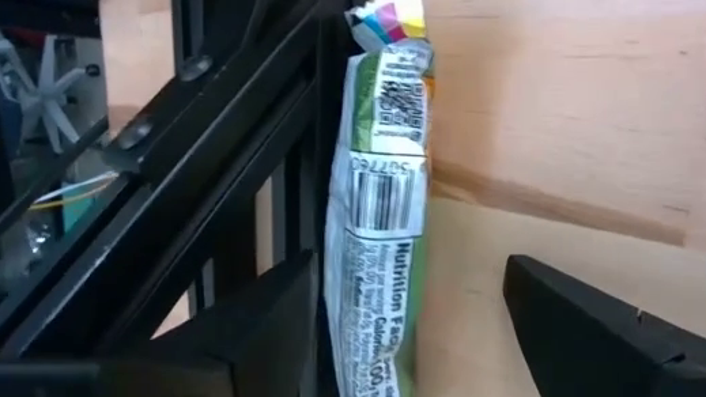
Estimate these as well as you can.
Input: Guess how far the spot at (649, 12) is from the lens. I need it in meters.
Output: 0.086
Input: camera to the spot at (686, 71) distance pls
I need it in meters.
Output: 0.084
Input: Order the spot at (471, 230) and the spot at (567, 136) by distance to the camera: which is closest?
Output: spot at (567, 136)
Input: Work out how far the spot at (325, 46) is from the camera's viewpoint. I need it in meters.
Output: 0.122
